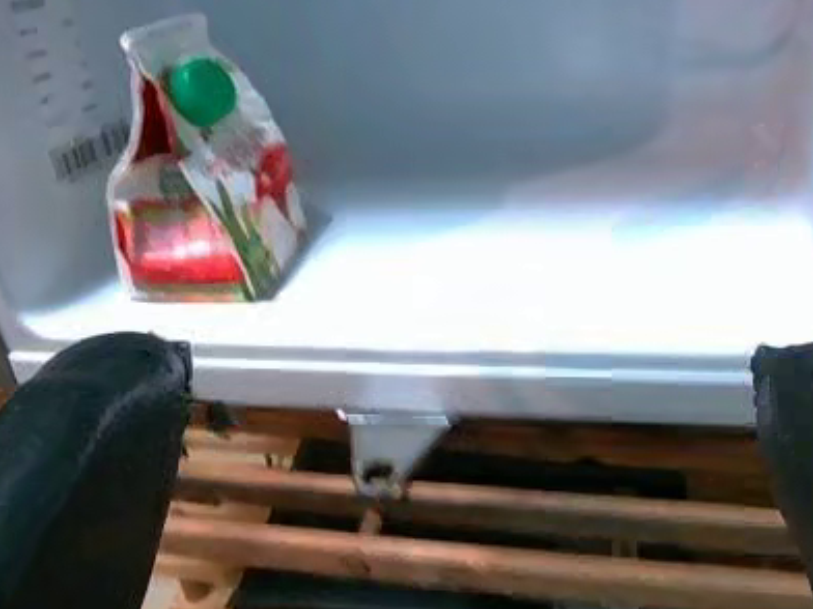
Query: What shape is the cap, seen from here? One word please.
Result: Round
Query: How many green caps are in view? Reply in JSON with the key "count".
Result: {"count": 1}
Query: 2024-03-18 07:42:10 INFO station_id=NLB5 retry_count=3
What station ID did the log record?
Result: NLB5
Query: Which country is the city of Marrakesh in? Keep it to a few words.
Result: Morocco
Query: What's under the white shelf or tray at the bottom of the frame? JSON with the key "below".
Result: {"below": "wooden slats"}
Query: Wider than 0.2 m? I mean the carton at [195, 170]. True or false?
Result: False
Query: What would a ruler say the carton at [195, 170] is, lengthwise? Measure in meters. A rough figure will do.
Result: 0.13
